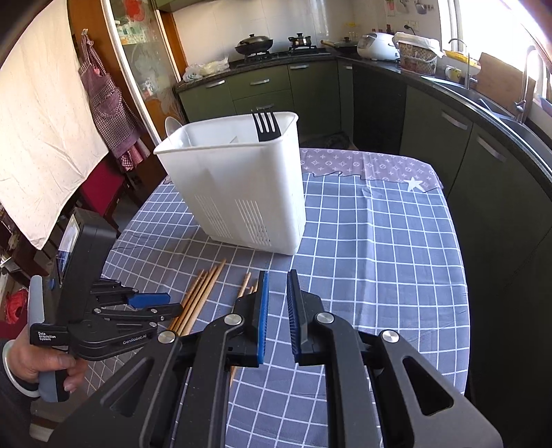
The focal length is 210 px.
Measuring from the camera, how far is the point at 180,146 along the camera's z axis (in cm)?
21.6

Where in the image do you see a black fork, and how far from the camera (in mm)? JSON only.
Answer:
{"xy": [265, 126], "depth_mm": 193}

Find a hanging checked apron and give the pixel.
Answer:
(104, 93)

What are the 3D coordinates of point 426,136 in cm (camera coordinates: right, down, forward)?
(63.3, -37.7, 65.4)

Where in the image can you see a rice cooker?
(378, 45)

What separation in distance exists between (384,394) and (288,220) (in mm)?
176

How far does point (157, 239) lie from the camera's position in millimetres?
331

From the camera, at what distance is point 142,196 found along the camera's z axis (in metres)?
1.446

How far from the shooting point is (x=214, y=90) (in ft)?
4.425

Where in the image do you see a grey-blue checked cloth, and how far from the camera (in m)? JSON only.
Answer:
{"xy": [380, 258], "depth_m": 0.236}

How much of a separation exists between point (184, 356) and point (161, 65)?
5.936 ft

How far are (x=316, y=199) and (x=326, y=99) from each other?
159.7 cm

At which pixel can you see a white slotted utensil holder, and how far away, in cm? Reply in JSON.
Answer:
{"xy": [238, 186], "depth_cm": 18.7}

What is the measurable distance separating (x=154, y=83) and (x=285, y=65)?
95.7 centimetres

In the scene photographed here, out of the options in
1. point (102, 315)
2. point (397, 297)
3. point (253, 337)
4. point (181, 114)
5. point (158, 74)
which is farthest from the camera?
point (181, 114)

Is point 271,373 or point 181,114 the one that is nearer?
point 271,373

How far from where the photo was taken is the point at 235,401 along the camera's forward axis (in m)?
0.160

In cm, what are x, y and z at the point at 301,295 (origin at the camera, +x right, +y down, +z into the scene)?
(1.2, 3.1, 9.4)

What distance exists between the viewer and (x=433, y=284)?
19.6 centimetres

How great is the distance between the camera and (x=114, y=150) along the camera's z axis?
94.3 cm

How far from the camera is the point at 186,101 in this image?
53.95 inches

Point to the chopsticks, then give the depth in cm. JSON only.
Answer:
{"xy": [204, 296], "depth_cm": 24.3}

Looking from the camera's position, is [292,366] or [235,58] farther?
[235,58]
